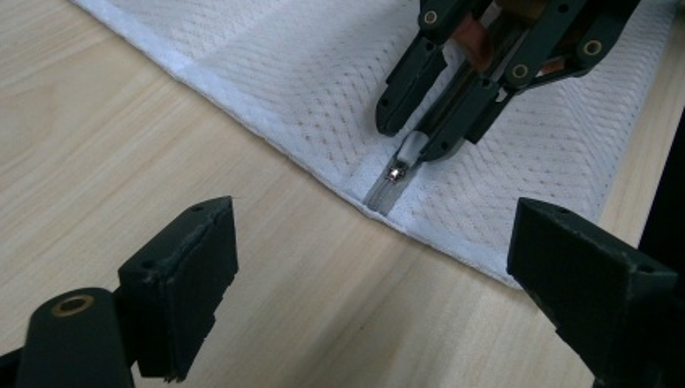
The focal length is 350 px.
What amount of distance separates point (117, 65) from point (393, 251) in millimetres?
159

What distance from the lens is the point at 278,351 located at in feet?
0.410

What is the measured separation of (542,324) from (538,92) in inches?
4.66

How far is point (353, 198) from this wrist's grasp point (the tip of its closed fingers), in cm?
3.9

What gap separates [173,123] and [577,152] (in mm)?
192

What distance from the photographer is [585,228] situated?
0.075 meters

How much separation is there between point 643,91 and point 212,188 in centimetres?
23.8

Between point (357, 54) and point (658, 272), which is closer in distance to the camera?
point (658, 272)

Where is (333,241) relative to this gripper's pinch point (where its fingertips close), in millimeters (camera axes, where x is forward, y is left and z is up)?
(31, 13, -12)

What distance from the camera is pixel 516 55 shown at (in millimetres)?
131

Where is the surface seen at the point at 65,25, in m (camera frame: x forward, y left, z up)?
(0.176, 0.140, 0.086)

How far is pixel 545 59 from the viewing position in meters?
0.129

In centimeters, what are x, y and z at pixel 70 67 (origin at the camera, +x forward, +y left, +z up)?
(16.6, 13.0, 6.1)

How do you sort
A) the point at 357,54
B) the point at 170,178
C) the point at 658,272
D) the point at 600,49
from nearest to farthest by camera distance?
the point at 658,272 < the point at 600,49 < the point at 170,178 < the point at 357,54

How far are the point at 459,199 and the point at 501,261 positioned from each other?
3.1 centimetres

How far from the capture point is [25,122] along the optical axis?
15.2 cm

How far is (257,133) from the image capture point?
16.1cm

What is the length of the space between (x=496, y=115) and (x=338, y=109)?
7.0 cm

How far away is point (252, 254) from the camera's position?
5.45 inches

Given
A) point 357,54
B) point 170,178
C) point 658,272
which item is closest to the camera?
point 658,272

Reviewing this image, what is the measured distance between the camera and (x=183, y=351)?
6.7 cm

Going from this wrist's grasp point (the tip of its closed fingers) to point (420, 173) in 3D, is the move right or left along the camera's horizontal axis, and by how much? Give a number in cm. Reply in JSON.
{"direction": "right", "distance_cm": 2.6}

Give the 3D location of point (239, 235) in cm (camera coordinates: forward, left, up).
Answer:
(14.1, 4.1, -1.6)

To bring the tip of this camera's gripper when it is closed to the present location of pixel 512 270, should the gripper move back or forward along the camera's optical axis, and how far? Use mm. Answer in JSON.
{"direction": "back", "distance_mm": 19}

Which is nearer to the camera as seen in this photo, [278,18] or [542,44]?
[542,44]

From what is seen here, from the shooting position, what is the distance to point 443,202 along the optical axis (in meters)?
0.154

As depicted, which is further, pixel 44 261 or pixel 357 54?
pixel 357 54
